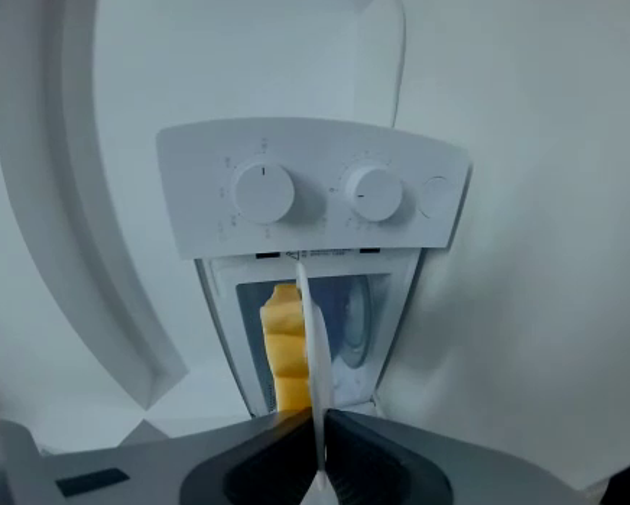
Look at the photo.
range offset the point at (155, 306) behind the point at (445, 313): 36 cm
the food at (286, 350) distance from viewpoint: 10 cm
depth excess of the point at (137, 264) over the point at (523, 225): 38 cm
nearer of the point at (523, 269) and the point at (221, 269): the point at (523, 269)
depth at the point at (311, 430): 8 cm
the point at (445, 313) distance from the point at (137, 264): 68 cm
